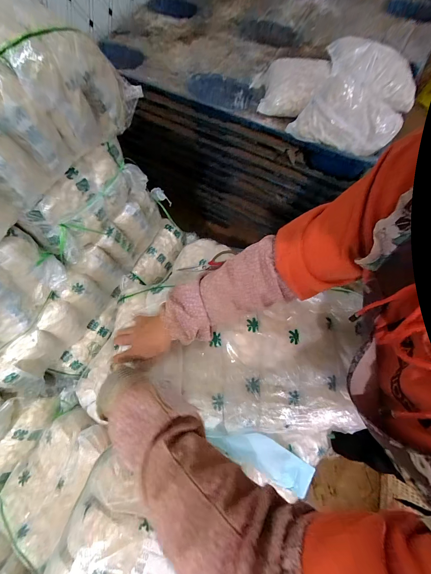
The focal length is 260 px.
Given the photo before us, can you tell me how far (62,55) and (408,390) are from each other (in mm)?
574

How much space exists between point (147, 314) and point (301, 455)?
1.601 feet

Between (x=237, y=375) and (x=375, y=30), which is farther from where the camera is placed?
(x=375, y=30)

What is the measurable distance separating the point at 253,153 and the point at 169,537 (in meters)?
1.01

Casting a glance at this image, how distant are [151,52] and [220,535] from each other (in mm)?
1341

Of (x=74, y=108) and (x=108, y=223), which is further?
(x=108, y=223)

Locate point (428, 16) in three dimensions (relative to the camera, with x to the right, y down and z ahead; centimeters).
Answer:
(82.6, -105.1, 101.2)

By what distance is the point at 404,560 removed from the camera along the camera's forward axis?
0.509 feet

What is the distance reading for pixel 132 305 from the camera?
0.57 metres

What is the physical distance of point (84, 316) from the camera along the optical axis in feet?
2.21

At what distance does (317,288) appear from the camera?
38.8 cm

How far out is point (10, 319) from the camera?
500 millimetres

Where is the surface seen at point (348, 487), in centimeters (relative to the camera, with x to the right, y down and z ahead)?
(56.3, 85.2, 110.9)

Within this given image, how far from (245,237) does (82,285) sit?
0.96 m

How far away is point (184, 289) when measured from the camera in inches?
17.92

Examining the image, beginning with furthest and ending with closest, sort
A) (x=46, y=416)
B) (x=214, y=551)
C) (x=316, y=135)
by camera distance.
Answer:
(x=316, y=135) > (x=46, y=416) > (x=214, y=551)

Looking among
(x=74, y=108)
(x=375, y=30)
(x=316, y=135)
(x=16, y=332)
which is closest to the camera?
(x=74, y=108)

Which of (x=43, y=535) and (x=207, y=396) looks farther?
(x=43, y=535)

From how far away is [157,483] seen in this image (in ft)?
0.85

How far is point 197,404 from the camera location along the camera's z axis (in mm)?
472

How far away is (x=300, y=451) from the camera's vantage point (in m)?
0.61

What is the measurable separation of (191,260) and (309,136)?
527 millimetres

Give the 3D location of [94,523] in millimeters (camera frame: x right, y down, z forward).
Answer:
(-186, 365, 402)
